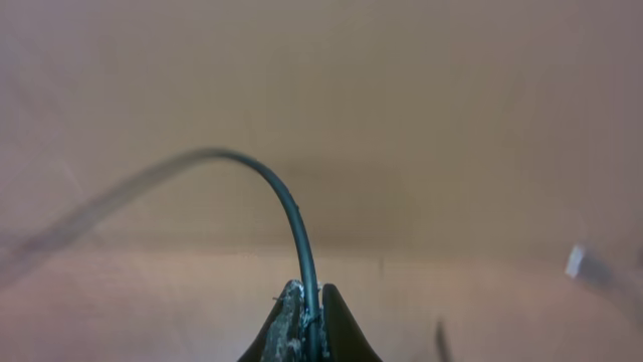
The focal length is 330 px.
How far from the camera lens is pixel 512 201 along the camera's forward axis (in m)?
0.35

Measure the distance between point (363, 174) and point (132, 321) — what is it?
262 millimetres

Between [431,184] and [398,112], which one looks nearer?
[398,112]

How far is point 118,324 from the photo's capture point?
1.005 ft

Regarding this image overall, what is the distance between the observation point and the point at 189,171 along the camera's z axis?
1.001 feet

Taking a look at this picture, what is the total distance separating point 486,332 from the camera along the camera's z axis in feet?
1.08

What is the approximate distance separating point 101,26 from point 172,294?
0.25 m

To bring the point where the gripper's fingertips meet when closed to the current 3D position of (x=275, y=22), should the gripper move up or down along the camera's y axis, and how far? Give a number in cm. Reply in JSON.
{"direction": "up", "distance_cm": 13.9}

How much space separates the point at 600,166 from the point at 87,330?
51.1 centimetres

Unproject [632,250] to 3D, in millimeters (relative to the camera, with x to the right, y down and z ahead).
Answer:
(407, 93, 419)

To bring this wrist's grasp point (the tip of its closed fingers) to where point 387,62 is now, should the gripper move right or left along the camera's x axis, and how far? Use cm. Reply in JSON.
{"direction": "right", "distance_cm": 5.0}

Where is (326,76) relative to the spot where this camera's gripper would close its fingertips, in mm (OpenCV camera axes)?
(6, -111, 149)

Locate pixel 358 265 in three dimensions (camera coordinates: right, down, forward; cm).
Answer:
(4.5, 9.9, 37.3)

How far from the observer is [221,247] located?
376 millimetres

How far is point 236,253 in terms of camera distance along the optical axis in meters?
0.37

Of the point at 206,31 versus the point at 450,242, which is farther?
the point at 450,242

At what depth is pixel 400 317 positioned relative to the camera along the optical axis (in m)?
0.33

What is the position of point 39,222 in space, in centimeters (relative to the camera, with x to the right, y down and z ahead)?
(-29.9, 4.7, 34.6)

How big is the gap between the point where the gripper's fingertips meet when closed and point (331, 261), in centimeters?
28.7

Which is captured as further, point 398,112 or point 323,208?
point 323,208

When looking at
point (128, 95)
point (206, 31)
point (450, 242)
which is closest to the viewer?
point (206, 31)

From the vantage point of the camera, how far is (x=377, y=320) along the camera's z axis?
1.079 feet

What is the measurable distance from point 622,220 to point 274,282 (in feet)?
1.33

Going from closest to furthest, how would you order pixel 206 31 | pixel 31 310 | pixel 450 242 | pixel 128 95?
1. pixel 206 31
2. pixel 128 95
3. pixel 31 310
4. pixel 450 242

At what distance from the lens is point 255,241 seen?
380 millimetres

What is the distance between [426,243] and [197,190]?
0.885ft

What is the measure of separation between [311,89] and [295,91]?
0.01 m
